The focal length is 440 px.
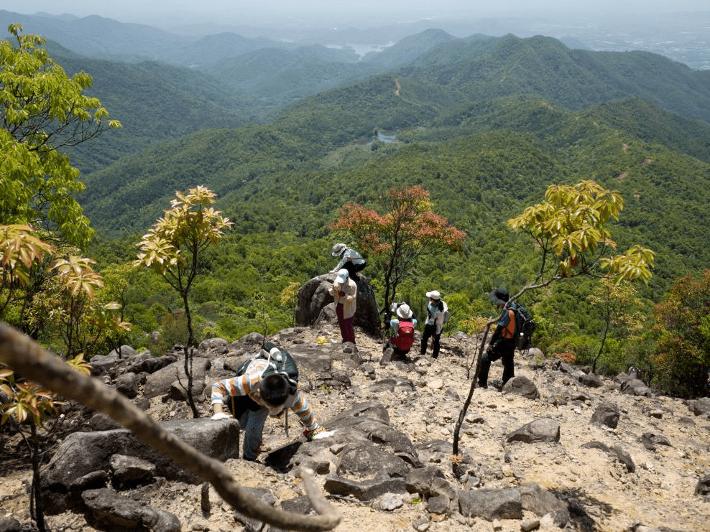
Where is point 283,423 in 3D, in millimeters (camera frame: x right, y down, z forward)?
(-1247, 2745, 7699)

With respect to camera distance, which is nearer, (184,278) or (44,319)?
(44,319)

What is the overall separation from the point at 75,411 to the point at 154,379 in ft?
4.91

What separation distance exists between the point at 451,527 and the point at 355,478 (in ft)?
4.33

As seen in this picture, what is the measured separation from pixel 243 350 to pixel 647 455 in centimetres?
920

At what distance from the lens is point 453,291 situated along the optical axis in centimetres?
4122

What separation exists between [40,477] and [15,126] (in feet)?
22.0

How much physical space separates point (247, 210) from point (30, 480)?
76.6 metres

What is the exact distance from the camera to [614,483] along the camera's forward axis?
6.29 meters

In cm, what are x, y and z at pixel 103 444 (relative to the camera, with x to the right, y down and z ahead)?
(-302, 214, 529)

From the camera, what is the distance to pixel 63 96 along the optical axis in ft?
28.6

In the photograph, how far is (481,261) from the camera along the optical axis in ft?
174

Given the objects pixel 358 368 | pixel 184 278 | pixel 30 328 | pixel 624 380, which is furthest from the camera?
pixel 184 278

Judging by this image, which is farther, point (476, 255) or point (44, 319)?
point (476, 255)

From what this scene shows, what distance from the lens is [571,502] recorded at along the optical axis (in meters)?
5.41

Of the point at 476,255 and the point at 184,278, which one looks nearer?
the point at 184,278

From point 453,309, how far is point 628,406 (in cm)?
1576

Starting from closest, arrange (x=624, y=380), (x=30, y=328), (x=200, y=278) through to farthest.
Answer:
(x=30, y=328) < (x=624, y=380) < (x=200, y=278)

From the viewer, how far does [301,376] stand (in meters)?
9.62

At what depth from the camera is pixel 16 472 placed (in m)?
6.23

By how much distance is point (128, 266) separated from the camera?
16250mm

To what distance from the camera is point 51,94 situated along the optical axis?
8.52 meters

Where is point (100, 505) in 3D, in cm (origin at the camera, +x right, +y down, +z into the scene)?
(-258, 243, 447)
